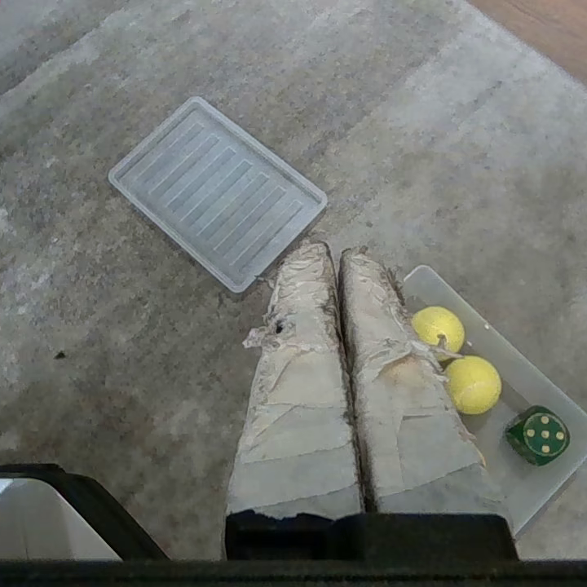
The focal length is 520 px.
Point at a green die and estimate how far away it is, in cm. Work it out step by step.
Position in the image: (536, 430)
Opposite edges: (517, 453), (559, 418)
Apparent size = sqrt((559 - 517)^2 + (453 - 418)^2) = 55 px
Physical size: about 5.8 cm
Distance from the camera = focal length * physical size / apparent size = 520 * 5.8 / 55 = 54.8 cm
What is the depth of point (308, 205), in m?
0.71
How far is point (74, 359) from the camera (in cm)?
67.4
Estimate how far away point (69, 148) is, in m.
0.77
